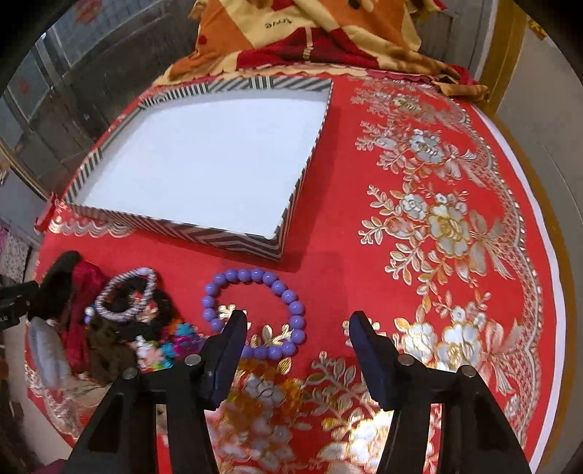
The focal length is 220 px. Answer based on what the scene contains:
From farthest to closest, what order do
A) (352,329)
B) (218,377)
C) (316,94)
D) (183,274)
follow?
(316,94)
(183,274)
(352,329)
(218,377)

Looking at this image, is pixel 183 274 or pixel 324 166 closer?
pixel 183 274

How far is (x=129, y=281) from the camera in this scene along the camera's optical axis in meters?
0.154

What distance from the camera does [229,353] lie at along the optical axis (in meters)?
0.082

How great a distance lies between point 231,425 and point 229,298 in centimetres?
9.3

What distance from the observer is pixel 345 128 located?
0.714ft

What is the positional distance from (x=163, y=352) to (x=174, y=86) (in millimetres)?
527

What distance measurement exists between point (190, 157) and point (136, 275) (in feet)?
0.456

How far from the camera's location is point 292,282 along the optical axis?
15.5 cm

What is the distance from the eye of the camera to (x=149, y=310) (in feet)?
0.458

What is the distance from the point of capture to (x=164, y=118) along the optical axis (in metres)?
0.265

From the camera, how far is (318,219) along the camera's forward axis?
0.568ft

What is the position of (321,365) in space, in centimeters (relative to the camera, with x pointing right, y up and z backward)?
(1.8, -6.8, -13.2)

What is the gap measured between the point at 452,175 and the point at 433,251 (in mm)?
107

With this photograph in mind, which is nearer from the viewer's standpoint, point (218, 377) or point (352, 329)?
point (218, 377)

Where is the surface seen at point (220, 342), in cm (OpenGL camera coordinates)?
(-3.0, -3.4, -8.3)

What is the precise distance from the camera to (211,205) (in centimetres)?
18.1

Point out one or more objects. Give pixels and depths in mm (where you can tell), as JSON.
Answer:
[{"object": "striped tray", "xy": [182, 229], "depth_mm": 143}, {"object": "red tablecloth", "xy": [328, 276], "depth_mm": 155}, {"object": "purple bead bracelet", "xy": [251, 313]}]
